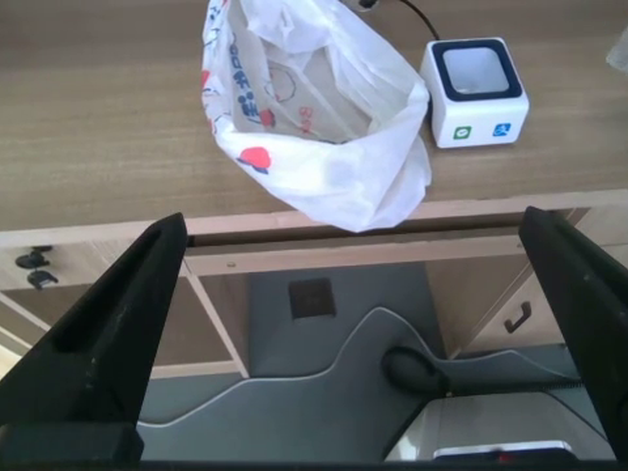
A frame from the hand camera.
**Based on this photo, what's the distance between the surface at (437, 364) and the surface at (267, 153)? In cm, please. Answer in a sentence.**
The surface at (267, 153) lies at a distance from the surface at (437, 364) of about 88 centimetres.

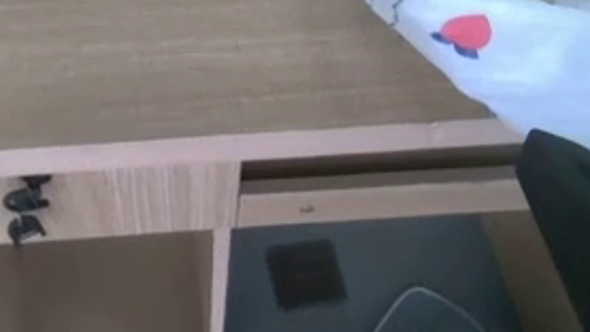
**Based on this photo, what's the distance between the surface at (301, 50) and the surface at (77, 43)? In cm, please. Answer in a sentence.**
The surface at (77, 43) lies at a distance from the surface at (301, 50) of about 16 centimetres.

